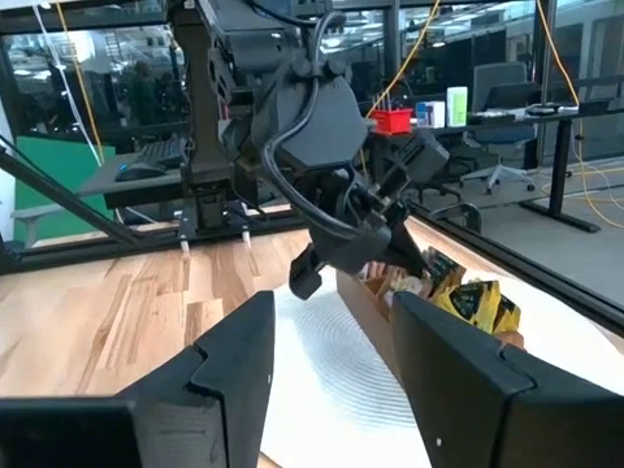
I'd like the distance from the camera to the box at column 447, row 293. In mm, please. 365 millimeters.
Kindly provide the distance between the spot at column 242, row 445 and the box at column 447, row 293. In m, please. 0.320 meters.
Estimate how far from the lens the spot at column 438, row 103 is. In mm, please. 2365 millimeters.
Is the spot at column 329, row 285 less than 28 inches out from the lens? Yep.
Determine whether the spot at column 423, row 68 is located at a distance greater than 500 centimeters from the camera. Nope.
